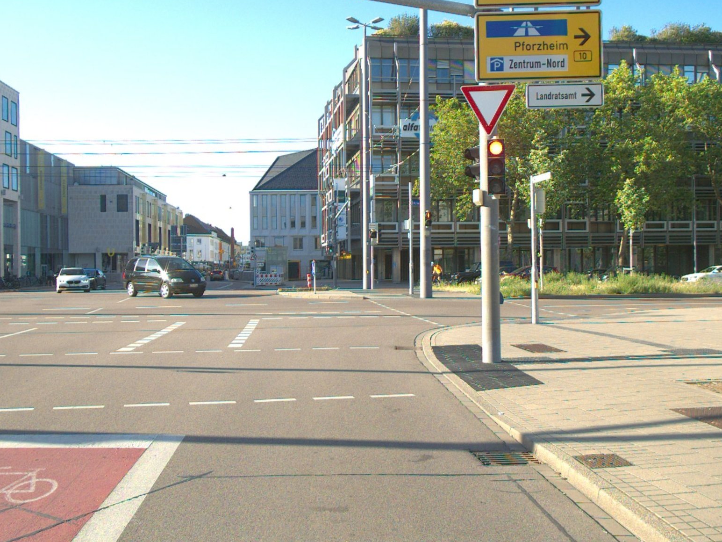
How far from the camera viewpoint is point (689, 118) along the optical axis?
5643cm

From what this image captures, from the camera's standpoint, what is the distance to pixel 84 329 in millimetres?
17881

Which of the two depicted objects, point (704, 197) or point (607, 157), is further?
point (704, 197)

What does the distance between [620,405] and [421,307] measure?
17.5m

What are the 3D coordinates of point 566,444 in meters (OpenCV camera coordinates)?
(1.69, 1.36, 6.27)

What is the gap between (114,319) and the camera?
20.8 meters

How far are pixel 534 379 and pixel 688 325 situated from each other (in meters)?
9.10

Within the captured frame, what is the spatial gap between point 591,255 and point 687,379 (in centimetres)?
7235

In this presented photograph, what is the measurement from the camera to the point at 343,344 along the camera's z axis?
14.2 metres

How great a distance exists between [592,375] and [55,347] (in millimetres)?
9417

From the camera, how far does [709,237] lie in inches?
2826

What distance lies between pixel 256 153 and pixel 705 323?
960 inches

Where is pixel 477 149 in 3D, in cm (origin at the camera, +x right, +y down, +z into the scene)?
(961, -959, 6267)

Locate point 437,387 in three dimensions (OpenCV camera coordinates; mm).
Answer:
(946, 1384, 9463)

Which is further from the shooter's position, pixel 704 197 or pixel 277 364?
pixel 704 197

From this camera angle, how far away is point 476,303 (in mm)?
27171

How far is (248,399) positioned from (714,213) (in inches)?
3103

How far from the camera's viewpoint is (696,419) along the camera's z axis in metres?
7.09

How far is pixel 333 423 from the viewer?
7.28 meters

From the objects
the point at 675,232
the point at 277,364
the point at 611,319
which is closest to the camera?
the point at 277,364

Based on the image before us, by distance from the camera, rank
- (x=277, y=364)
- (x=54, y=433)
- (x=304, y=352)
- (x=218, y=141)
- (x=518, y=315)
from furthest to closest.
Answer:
(x=218, y=141) > (x=518, y=315) > (x=304, y=352) > (x=277, y=364) > (x=54, y=433)

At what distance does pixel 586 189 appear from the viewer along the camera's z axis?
6151 cm

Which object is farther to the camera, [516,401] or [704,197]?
[704,197]
